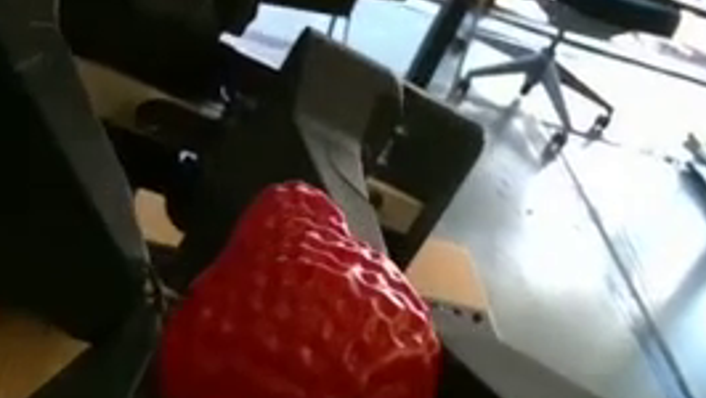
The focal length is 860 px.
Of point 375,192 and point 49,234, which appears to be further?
point 375,192

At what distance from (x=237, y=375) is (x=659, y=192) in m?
3.463

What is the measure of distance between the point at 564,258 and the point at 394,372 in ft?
8.892

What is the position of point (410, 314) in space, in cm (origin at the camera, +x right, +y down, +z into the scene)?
(0.5, 1.2, 9.1)

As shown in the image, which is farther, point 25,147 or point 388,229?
point 388,229

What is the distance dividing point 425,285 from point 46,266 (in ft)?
2.279

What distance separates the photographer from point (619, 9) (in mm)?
2935

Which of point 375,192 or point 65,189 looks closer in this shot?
point 65,189

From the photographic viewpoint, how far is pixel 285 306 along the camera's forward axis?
8.7 cm

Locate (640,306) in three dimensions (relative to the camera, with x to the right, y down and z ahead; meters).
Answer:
(0.827, 0.315, 2.688)

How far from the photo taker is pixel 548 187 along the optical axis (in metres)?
3.059

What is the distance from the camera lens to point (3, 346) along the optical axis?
54.3 cm

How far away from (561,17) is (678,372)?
1227 mm

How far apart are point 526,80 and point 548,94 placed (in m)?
0.115

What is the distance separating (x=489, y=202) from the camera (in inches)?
110.85

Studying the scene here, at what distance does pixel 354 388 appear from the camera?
8.5 centimetres

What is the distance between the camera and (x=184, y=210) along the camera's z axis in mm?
177

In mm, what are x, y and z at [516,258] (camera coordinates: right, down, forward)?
(460, 173, 2613)

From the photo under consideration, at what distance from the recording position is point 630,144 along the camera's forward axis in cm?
363.3

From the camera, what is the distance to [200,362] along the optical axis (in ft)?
0.284
